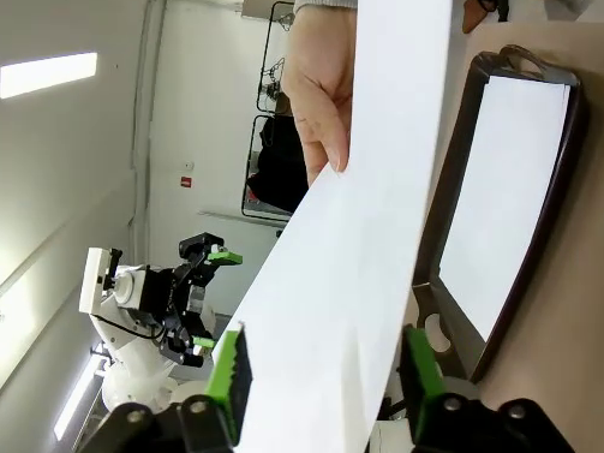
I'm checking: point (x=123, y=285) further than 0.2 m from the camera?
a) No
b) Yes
b
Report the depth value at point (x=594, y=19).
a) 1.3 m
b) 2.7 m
a
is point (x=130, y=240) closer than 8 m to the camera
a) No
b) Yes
b
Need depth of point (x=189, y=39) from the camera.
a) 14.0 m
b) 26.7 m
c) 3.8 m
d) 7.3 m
c
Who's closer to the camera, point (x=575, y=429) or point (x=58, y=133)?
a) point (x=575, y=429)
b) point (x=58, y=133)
a
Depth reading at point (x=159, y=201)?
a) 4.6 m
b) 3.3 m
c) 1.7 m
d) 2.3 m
a
